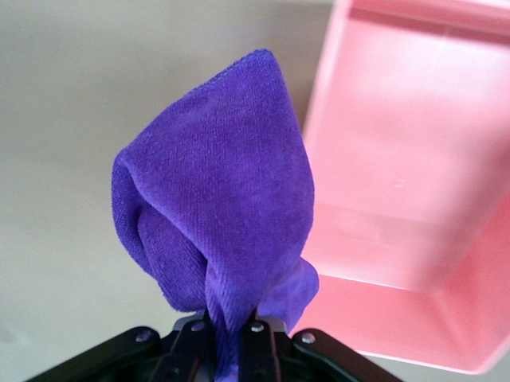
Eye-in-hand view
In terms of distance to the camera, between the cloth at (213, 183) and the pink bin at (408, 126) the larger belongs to the pink bin.
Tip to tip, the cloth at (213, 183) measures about 126 millimetres.
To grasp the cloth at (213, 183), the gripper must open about 88 millimetres.
